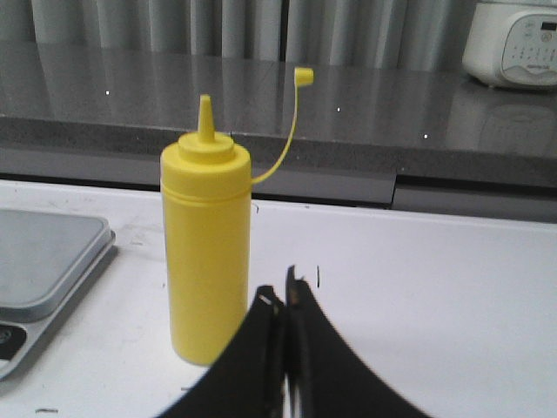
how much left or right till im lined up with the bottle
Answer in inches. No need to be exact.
The horizontal offset in the image from the tool tip to the bottle is 2 inches left.
